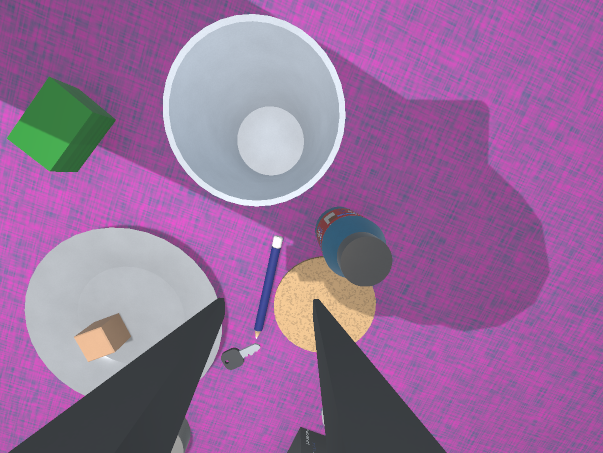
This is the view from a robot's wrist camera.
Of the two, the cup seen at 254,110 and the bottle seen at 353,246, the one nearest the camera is the bottle.
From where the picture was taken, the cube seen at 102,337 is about 0.23 metres away.
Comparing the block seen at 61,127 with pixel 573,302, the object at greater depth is pixel 573,302.
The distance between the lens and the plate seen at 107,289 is 0.25 metres.
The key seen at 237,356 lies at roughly 0.27 metres from the camera.
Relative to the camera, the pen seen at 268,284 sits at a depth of 0.25 metres.
